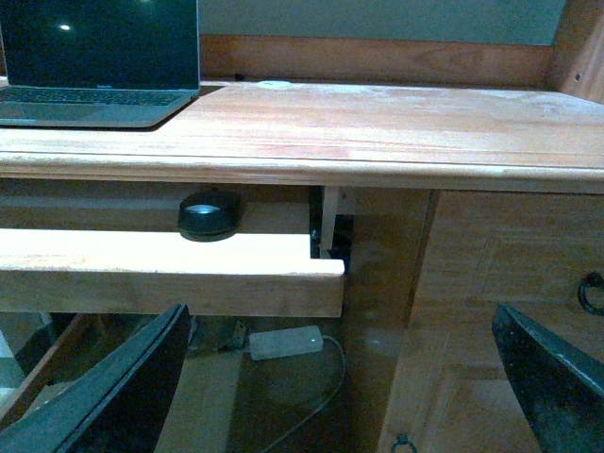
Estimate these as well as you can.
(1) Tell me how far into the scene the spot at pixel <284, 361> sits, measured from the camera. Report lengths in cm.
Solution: ~104.1 cm
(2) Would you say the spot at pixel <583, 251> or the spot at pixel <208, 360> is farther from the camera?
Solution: the spot at pixel <208, 360>
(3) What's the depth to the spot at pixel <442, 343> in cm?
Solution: ~46.4 cm
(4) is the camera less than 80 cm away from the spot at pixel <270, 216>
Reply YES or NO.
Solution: YES
